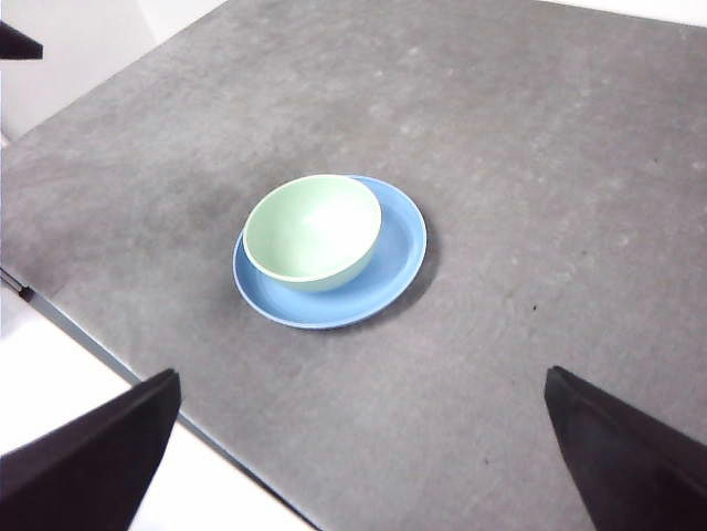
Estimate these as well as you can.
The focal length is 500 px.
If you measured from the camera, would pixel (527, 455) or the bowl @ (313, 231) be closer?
pixel (527, 455)
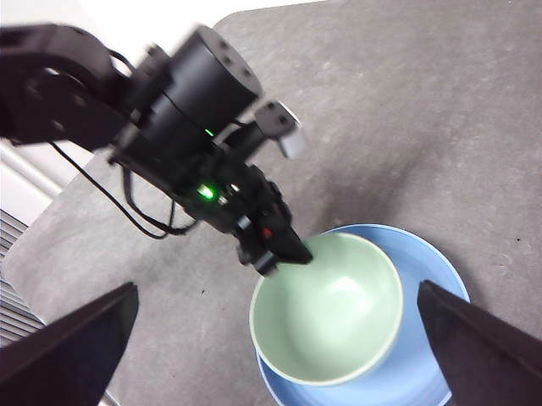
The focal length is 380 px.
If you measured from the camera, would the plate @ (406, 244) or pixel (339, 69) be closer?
the plate @ (406, 244)
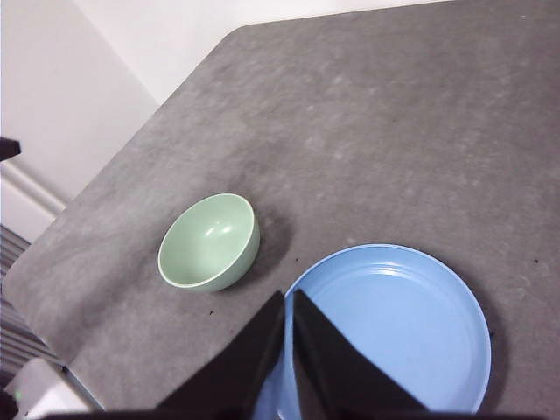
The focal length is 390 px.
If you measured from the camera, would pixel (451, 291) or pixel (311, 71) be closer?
pixel (451, 291)
